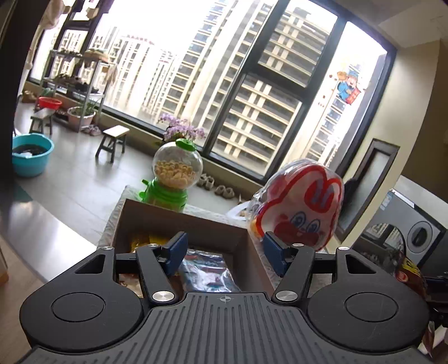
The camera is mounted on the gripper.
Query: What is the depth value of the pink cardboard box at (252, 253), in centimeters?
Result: around 29.1 cm
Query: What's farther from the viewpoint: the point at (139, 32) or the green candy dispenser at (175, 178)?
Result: the point at (139, 32)
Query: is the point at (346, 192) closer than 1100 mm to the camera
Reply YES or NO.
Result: NO
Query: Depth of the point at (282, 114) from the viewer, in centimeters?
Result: around 186.7 cm
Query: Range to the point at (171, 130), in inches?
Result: around 64.4 in
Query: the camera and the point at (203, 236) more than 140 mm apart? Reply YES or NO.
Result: YES
